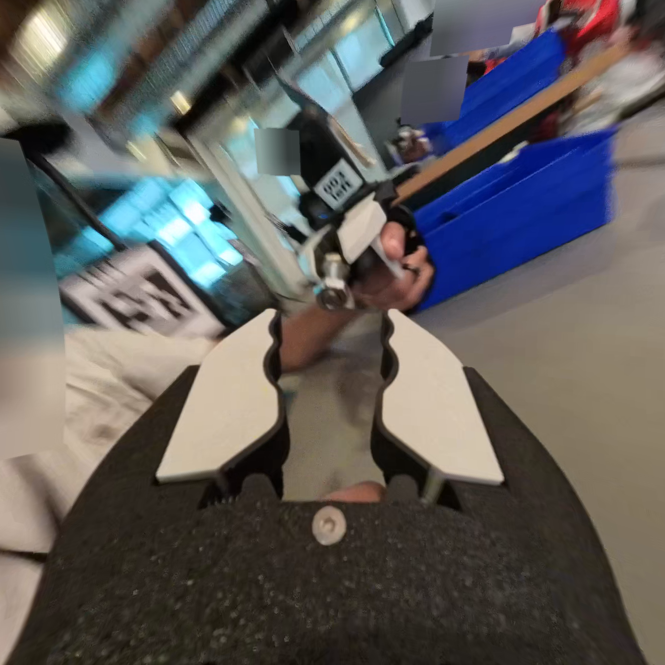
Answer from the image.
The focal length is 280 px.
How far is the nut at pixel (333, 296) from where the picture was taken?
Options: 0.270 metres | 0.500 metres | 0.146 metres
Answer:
0.146 metres
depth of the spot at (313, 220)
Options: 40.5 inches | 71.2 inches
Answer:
71.2 inches
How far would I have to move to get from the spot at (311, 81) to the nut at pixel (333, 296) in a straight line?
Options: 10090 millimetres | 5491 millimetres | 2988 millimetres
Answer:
5491 millimetres
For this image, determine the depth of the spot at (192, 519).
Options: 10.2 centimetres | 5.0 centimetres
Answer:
5.0 centimetres
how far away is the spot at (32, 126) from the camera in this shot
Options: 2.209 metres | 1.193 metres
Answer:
1.193 metres
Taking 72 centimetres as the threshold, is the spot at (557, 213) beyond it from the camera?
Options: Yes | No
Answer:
No
